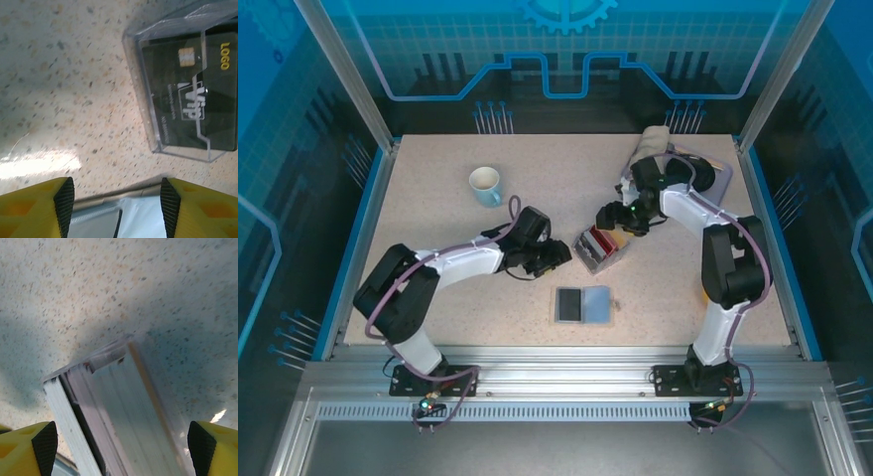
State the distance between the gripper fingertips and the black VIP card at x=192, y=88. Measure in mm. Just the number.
78
